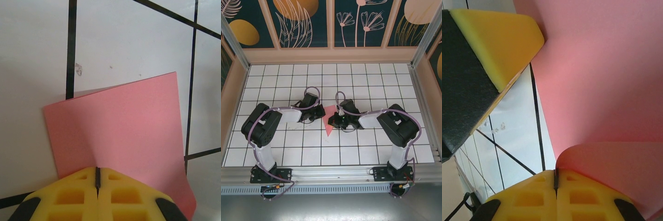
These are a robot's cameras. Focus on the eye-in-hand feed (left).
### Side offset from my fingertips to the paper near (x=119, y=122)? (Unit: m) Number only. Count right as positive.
0.012

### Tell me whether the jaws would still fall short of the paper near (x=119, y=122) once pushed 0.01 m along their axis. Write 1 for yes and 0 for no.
1

